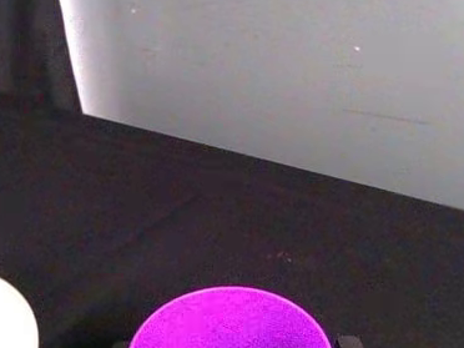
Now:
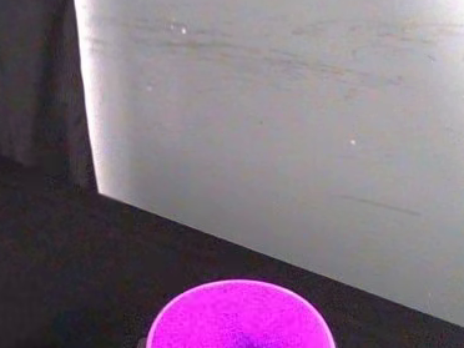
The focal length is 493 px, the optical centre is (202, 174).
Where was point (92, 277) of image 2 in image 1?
[69, 190]
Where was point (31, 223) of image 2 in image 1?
[3, 144]
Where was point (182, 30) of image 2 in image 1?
out of view
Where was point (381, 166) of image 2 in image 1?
[387, 73]
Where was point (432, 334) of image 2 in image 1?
[456, 227]
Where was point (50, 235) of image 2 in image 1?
[23, 153]
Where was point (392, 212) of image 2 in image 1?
[400, 124]
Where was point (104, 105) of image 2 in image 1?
[86, 35]
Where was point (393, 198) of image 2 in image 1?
[401, 109]
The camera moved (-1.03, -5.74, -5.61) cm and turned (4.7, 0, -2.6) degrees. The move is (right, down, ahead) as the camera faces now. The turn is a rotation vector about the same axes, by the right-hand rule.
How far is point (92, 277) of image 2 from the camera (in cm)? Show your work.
Match in image 1: (69, 190)
Lens distortion: small
With the camera's turn undone = (69, 190) rotated by (-4.7, 0, 2.6) degrees = (67, 225)
Disparity in y = 225 − 277 = -52 px
Pixels from centre = 225 − 174 = 51 px
Depth = (focal length × move down − pixels from centre × move ahead) / disparity = (493 × (-5.74) − 51 × (-5.61)) / (-52) = (-2829.82 − (-286.11)) / (-52) = -2543.71 / (-52) = 48.9 cm
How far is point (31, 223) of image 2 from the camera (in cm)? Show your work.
Match in image 1: (3, 144)
Lens distortion: small
With the camera's turn undone = (3, 144) rotated by (-4.7, 0, 2.6) degrees = (4, 175)
Disparity in y = 175 − 223 = -48 px
Pixels from centre = 175 − 174 = 1 px
Depth = (focal length × move down − pixels from centre × move ahead) / disparity = (493 × (-5.74) − 1 × (-5.61)) / (-48) = (-2829.82 − (-5.61)) / (-48) = -2824.21 / (-48) = 58.8 cm
